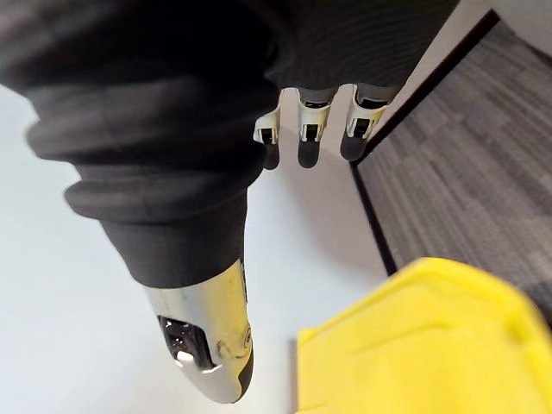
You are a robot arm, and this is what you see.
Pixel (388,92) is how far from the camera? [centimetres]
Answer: 10.0 cm
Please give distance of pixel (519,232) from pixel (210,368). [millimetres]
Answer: 745 mm
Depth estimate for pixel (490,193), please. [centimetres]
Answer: 64.5 cm
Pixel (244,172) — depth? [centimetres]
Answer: 5.6 cm
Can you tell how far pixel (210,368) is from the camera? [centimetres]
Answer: 7.1 cm
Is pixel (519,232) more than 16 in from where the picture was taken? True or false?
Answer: true
